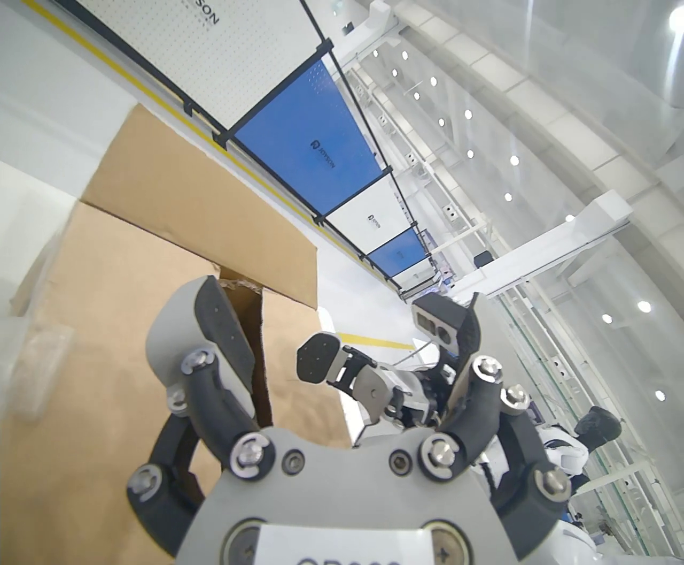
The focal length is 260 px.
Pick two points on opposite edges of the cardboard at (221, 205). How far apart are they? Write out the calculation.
Real span: about 28.7 cm
Opposite edges: (107, 151), (315, 250)
Apparent span = sqrt((315 - 107)^2 + (250 - 151)^2) = 230 px
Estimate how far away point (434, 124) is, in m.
9.27
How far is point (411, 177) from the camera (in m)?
9.20
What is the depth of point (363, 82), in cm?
958.8
